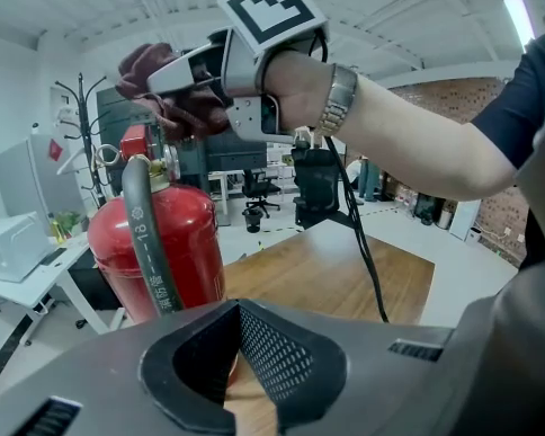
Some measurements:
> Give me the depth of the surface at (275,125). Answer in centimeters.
about 15.3 cm
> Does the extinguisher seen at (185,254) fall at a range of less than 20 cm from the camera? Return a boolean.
true
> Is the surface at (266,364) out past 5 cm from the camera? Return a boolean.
true
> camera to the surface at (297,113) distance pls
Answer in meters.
about 0.147 m
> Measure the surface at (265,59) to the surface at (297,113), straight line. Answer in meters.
about 0.058 m
